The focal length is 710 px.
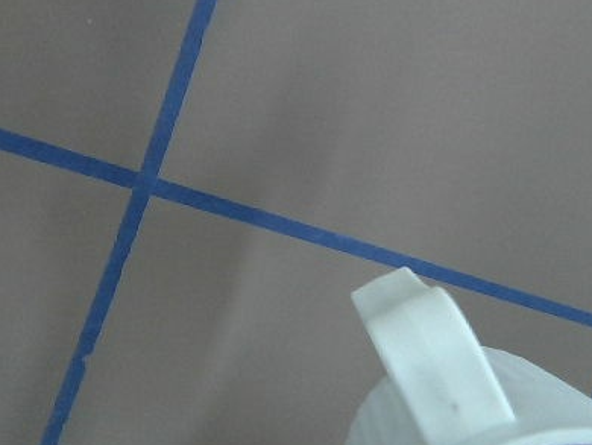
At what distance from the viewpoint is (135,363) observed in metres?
0.40

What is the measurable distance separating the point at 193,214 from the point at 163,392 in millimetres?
108

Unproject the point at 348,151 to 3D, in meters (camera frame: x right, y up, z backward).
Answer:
(0.031, 0.042, -0.413)

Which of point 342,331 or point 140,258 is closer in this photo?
point 140,258

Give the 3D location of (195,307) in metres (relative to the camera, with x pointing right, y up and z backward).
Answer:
(-0.058, -0.049, -0.407)

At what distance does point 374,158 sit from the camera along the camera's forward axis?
1.380 feet

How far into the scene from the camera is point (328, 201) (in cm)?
41.8

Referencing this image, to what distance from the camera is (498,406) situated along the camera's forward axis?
0.14 m

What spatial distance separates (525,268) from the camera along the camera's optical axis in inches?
19.25

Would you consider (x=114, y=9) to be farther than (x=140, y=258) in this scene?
No

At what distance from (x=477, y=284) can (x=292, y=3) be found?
22.7cm

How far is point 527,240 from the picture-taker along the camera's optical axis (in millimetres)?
482

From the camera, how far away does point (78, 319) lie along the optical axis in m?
0.39

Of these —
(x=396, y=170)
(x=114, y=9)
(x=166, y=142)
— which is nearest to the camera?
(x=114, y=9)

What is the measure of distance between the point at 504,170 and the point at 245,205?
0.580 ft

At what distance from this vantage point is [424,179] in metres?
0.44

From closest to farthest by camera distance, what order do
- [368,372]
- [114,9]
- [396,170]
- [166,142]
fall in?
[114,9], [166,142], [396,170], [368,372]

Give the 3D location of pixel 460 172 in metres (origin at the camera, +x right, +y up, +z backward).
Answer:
(0.105, 0.032, -0.446)

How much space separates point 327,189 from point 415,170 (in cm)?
5.9

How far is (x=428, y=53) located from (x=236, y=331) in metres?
0.20

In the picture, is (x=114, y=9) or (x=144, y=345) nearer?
(x=114, y=9)

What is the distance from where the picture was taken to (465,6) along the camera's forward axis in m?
0.41

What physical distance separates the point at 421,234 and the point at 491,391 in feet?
1.01
